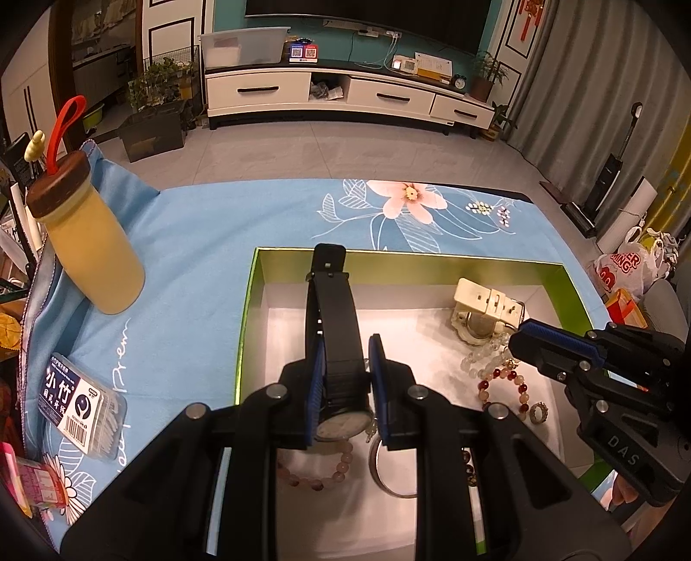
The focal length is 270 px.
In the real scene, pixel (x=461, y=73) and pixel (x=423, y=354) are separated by 2270 millimeters, point to point.
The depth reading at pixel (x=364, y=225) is 282 millimeters.
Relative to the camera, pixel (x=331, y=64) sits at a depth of 1213 millimeters.
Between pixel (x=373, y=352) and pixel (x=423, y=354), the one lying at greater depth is pixel (x=423, y=354).
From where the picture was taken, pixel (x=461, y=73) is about 1502 millimeters away.
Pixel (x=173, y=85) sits 1014 millimeters from the camera.
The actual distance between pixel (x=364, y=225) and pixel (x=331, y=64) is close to 1514 millimeters.
